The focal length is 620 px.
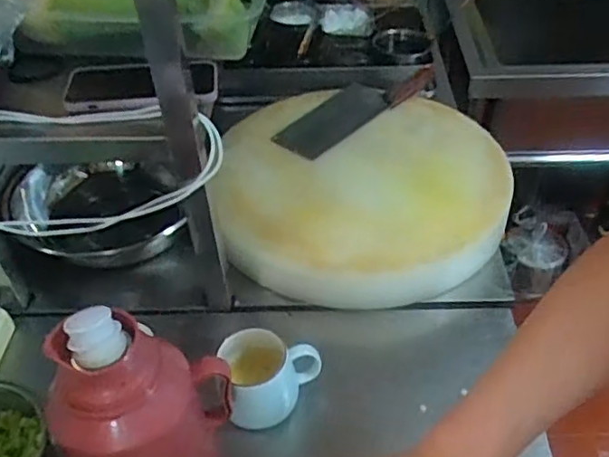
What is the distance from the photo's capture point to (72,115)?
2.279 ft

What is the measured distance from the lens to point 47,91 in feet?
2.702

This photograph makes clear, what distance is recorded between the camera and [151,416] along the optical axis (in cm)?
56.3

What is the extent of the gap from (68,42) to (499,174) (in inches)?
24.60

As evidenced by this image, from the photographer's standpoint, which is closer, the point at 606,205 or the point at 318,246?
the point at 318,246

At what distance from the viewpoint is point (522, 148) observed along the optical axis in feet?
4.872

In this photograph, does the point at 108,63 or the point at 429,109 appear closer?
the point at 108,63

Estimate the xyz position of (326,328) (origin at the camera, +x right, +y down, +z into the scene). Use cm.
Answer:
(2.9, 13.4, 82.0)

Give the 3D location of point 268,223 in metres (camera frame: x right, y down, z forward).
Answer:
(-0.049, -0.006, 0.851)

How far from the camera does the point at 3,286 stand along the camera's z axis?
0.831 m

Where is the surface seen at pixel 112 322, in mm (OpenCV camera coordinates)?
(-164, 81, 539)

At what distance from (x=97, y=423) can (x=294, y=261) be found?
1.141ft

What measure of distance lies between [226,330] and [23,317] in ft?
0.900

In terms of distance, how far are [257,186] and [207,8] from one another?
0.255 metres

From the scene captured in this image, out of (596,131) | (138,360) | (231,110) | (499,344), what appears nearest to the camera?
(138,360)

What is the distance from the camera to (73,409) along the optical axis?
20.77 inches

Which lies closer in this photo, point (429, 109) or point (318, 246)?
point (318, 246)

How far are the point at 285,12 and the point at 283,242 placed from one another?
0.764 metres

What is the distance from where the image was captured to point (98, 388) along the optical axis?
0.528 m

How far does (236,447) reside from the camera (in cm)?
71.2

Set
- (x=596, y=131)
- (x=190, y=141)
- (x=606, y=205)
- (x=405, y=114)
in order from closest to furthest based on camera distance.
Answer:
(x=190, y=141)
(x=405, y=114)
(x=596, y=131)
(x=606, y=205)

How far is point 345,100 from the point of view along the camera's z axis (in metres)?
1.122

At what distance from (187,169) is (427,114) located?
499mm
